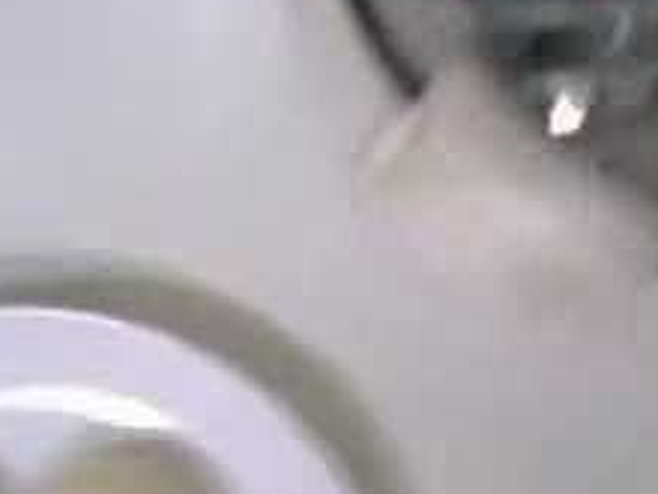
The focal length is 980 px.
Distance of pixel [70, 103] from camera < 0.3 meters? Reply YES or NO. NO
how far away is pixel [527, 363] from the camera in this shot 0.454 meters from the camera.
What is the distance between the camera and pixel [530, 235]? It's roughly 0.461 meters from the lens.
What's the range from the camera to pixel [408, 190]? Around 0.457 meters.
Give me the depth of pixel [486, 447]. I'd say 0.447 meters.
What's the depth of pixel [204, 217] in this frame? Maybe 0.445 meters.
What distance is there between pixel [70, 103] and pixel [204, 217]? 0.074 meters
